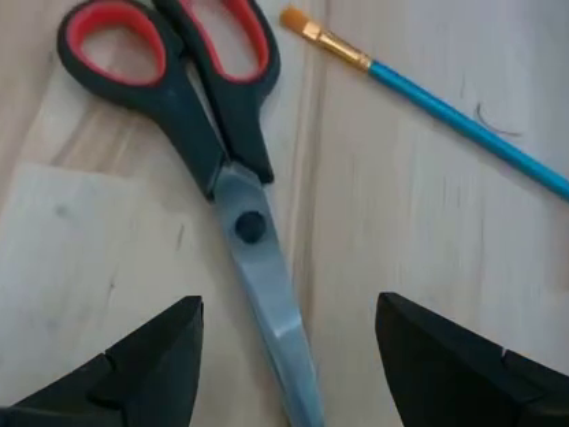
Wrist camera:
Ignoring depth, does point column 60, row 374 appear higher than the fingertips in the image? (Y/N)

N

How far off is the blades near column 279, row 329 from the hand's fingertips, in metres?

0.024 m

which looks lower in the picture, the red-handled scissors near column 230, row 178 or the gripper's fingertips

the gripper's fingertips

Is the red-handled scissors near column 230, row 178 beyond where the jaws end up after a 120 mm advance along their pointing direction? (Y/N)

N

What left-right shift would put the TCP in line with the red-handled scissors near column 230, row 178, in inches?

0.8 in left

